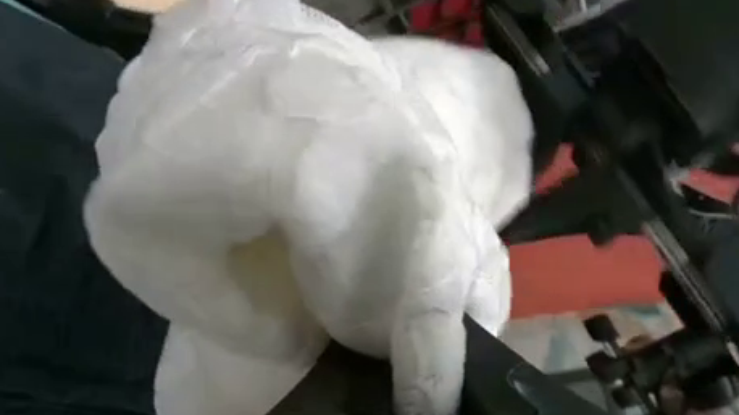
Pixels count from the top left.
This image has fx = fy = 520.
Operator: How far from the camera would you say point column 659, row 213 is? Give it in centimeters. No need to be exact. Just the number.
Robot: 22
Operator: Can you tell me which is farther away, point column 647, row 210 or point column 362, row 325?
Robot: point column 647, row 210
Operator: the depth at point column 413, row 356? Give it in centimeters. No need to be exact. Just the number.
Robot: 7
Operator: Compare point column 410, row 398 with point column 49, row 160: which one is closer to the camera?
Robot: point column 410, row 398
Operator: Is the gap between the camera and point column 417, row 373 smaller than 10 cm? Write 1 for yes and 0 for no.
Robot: 1
